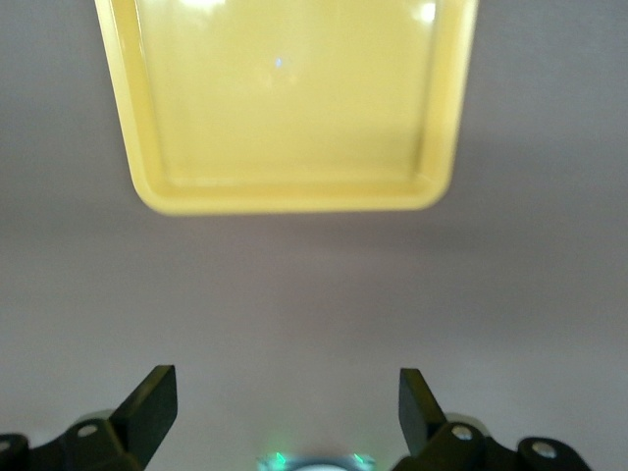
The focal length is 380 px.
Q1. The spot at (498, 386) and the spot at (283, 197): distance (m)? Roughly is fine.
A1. ~0.45 m

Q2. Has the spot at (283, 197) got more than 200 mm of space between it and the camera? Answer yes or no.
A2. yes

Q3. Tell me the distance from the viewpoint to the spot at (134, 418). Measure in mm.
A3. ~116 mm

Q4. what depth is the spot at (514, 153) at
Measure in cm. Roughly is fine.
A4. ~43 cm

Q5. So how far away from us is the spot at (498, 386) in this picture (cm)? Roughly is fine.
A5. ~58 cm

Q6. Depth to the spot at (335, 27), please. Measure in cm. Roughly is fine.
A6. ~37 cm

